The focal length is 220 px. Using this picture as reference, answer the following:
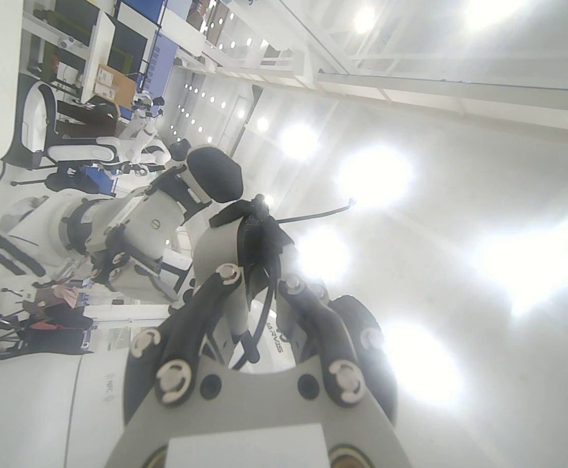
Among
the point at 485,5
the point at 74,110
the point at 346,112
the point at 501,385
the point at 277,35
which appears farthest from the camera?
the point at 277,35

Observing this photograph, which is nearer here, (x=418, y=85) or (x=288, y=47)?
(x=418, y=85)

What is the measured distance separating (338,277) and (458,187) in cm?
187.9

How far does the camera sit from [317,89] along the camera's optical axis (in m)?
4.320

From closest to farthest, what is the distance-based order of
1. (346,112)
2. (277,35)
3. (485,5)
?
1. (485,5)
2. (346,112)
3. (277,35)

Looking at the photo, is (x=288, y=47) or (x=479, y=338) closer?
(x=479, y=338)

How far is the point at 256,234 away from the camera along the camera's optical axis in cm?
12.1

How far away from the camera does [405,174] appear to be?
3.062 m

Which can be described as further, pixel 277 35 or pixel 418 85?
pixel 277 35

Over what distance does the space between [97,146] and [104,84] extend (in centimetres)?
56.3

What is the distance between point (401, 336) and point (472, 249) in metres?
1.221

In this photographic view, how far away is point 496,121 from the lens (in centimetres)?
247.6

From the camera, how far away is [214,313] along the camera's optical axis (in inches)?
3.09

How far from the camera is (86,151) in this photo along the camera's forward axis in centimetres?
186.3

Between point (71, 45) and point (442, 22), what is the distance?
3848mm

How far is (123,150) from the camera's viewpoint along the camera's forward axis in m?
1.940

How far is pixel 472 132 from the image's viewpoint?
8.586 ft

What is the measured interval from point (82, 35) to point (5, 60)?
2.823 meters

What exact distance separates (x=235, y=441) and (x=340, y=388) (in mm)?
27

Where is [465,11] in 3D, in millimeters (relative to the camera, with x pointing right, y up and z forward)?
(2022, 2518, 2639)

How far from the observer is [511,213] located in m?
2.283

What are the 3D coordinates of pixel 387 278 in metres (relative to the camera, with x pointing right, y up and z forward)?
(1.305, -0.556, 3.051)

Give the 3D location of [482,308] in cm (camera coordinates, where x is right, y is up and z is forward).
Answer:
(184.1, -69.2, 233.1)
